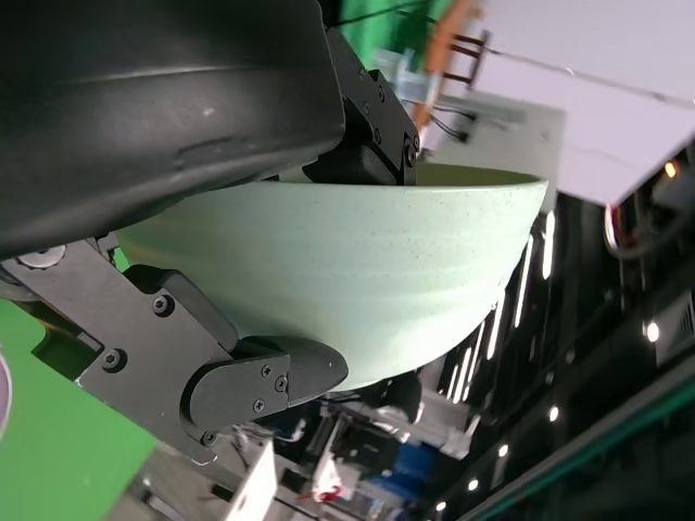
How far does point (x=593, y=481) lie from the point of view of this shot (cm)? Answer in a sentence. Point (x=593, y=481) is at a depth of 367 centimeters.
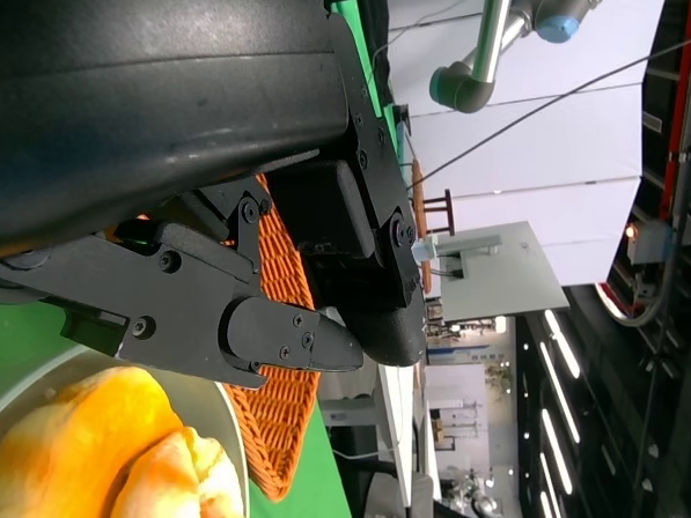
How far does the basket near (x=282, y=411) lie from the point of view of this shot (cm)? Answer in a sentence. The basket near (x=282, y=411) is at a depth of 42 centimeters.
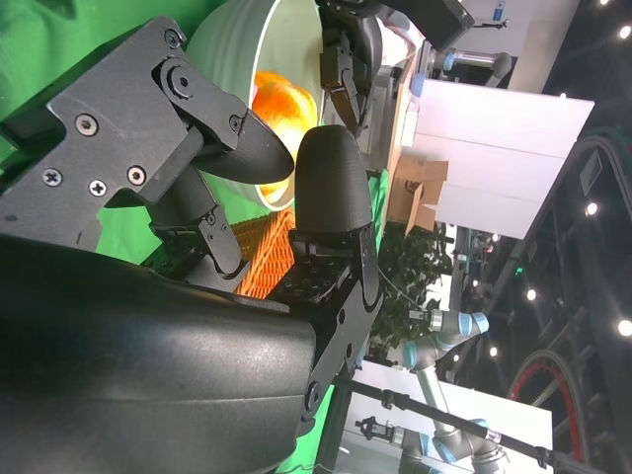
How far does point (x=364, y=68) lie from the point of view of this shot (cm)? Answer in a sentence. Point (x=364, y=68) is at a depth of 44 centimeters.
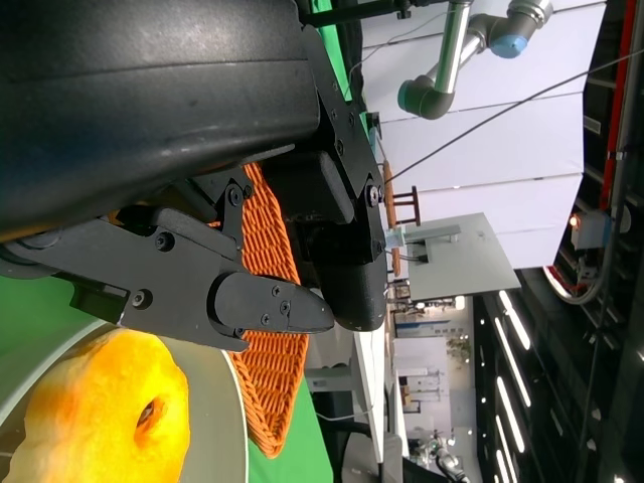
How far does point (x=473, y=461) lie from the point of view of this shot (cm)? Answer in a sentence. Point (x=473, y=461) is at a depth of 554 centimeters.
